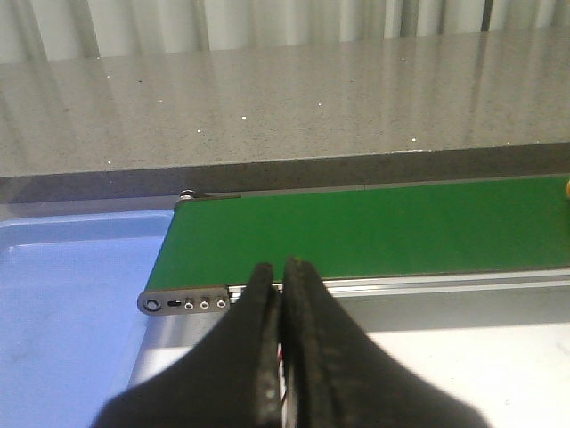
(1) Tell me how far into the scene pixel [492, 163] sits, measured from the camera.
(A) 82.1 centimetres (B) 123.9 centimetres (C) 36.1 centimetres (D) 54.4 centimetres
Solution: D
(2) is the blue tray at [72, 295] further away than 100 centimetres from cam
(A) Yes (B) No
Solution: B
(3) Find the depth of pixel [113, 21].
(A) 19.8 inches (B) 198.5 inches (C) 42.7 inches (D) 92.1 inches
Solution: C
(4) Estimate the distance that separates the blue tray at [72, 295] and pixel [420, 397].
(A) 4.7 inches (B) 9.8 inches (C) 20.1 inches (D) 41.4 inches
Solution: C
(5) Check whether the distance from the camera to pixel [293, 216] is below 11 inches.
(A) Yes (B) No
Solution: B
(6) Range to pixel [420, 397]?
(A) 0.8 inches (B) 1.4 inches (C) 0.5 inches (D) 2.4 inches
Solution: D
